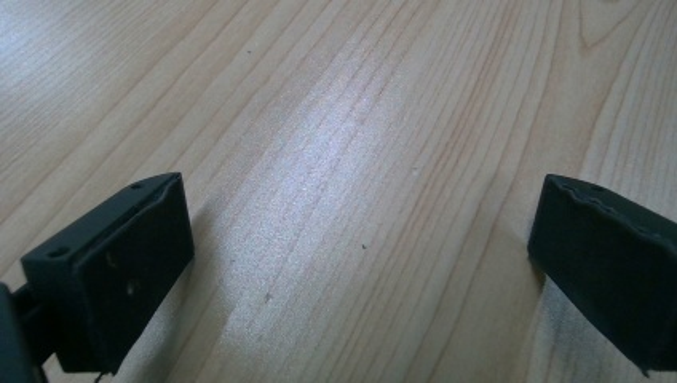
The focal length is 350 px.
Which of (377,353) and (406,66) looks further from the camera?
(406,66)

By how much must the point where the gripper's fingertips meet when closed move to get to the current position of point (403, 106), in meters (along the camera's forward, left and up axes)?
(0.001, -0.011, 0.035)

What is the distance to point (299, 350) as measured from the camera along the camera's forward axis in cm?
8.5

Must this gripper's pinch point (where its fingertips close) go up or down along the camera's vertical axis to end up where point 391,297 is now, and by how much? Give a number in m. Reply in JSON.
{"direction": "down", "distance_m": 0.021}

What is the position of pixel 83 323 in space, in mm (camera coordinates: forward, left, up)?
(54, 40, -21)

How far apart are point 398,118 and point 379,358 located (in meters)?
0.071

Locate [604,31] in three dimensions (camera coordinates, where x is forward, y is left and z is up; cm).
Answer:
(12.9, -10.0, 6.0)

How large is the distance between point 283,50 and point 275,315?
88 millimetres

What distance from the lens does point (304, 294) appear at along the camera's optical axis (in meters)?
0.090

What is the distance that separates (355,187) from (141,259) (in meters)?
0.058

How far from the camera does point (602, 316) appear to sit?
0.224 ft

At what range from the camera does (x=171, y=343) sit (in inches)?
3.36

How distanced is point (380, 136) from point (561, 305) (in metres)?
0.068

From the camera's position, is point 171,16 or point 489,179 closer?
point 489,179

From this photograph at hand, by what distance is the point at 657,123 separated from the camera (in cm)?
11.3

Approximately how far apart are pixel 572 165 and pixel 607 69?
4.4 centimetres

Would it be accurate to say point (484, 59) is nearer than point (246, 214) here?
No

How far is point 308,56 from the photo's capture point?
4.77 inches

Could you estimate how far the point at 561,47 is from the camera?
125 mm

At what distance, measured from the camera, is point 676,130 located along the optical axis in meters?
0.112

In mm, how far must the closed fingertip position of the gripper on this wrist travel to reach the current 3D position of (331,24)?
71

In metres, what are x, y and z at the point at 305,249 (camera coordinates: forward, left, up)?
(0.095, 0.008, -0.016)

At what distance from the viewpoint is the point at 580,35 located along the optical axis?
12.7cm

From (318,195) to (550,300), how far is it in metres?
0.069

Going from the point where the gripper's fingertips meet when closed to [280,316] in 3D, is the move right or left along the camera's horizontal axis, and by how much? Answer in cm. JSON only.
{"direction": "left", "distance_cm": 2.5}
